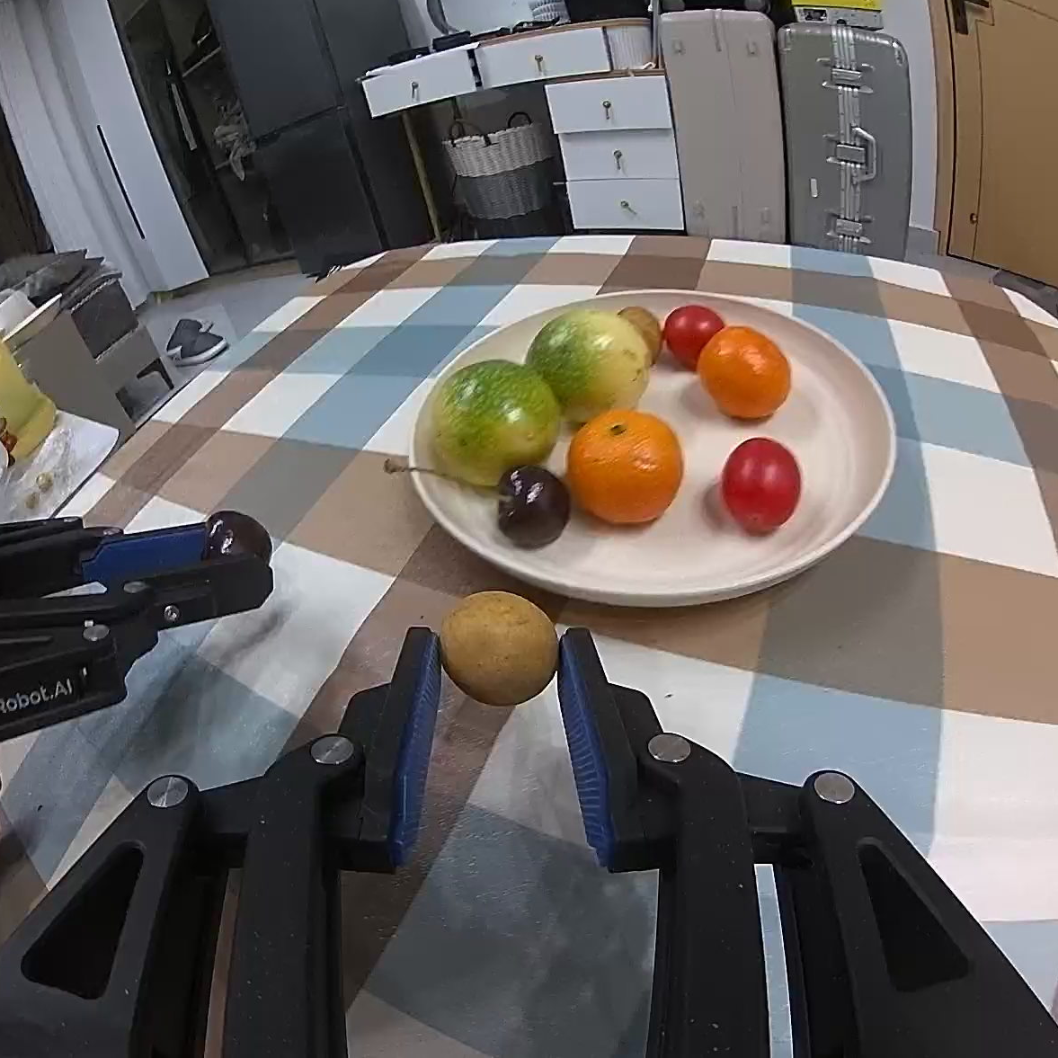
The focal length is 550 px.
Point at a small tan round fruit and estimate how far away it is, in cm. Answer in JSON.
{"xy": [500, 647], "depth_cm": 11.4}
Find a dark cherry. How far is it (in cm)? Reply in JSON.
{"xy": [534, 506], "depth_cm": 20.0}
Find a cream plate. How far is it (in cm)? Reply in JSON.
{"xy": [853, 430], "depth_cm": 20.6}
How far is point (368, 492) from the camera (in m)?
0.27
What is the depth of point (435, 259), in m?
0.50
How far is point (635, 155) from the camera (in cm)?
138.5
